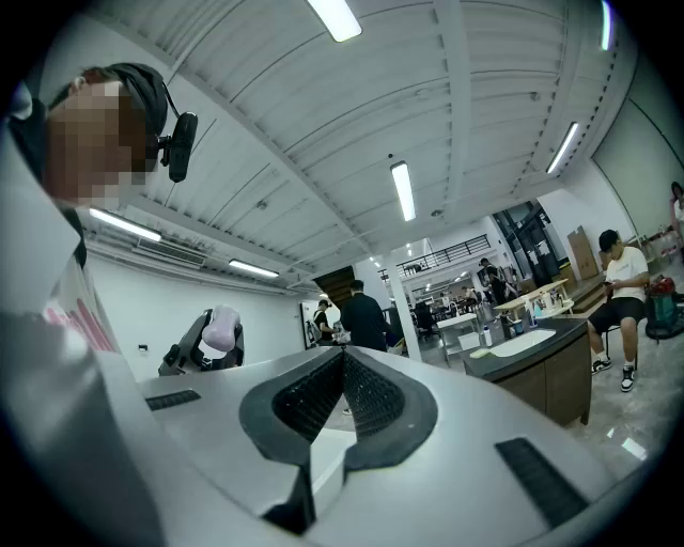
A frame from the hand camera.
(1) Say whether the surface at <242, 202> sits closer to the lens than the surface at <398, 136> does. Answer in JSON.
Solution: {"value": false}
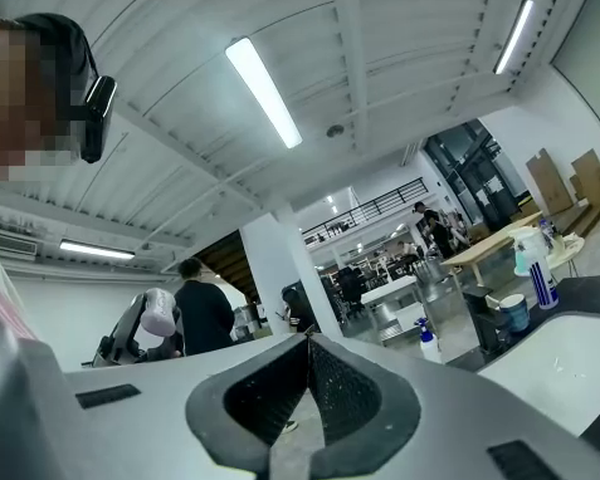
(2) Say whether the surface at <344, 303> sits closer to the lens than the surface at <388, 135> does. Answer in JSON.
Solution: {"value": false}
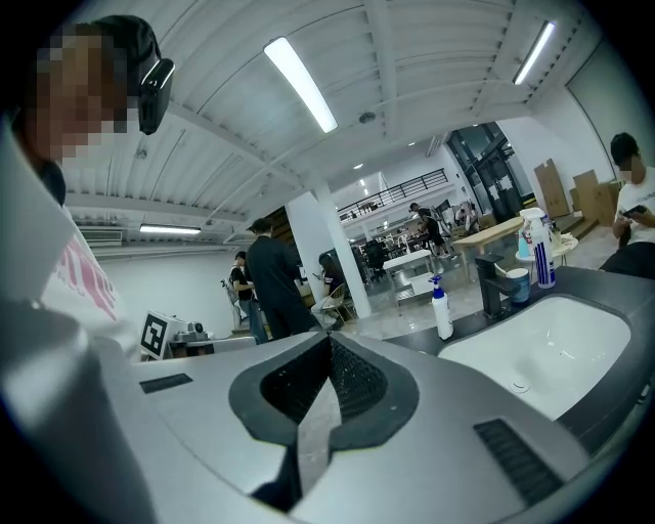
(3) Say whether the surface at <370, 117> sits closer to the lens than the surface at <377, 312> does. Answer in JSON.
Solution: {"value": true}
